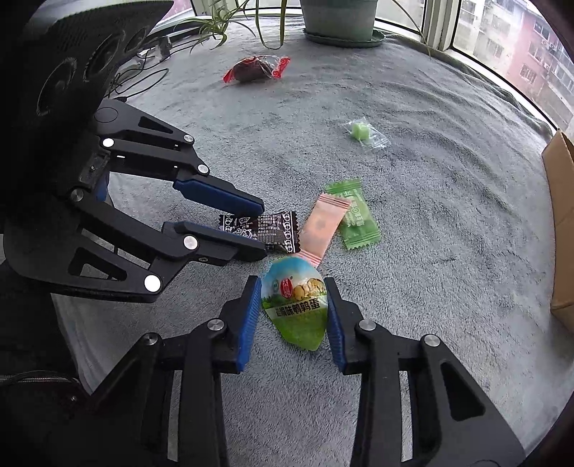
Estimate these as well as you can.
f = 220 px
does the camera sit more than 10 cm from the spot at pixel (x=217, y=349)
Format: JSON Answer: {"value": false}
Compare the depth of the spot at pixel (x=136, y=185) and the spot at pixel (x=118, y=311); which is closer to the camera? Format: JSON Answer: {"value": "spot at pixel (x=118, y=311)"}
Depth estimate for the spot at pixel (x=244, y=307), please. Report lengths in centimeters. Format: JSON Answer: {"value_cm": 8.8}
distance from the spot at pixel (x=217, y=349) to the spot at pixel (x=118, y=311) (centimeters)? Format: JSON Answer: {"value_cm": 13.0}
